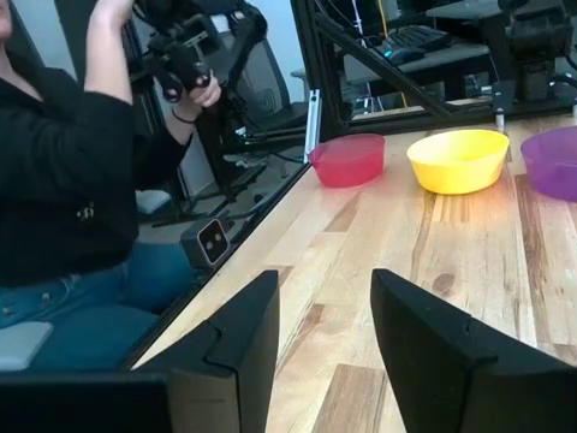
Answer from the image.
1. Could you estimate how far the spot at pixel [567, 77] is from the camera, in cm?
61.5
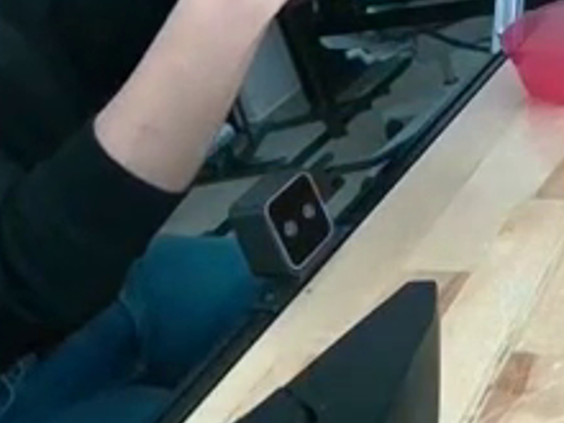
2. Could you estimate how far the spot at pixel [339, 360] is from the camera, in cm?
8.1
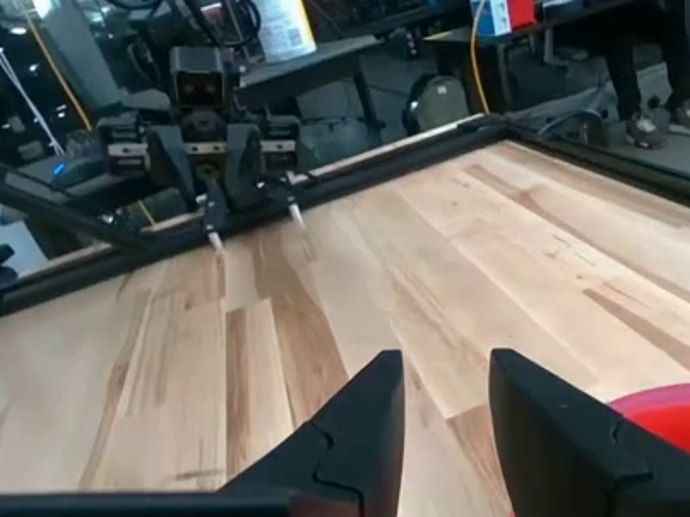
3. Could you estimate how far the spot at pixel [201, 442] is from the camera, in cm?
37.9
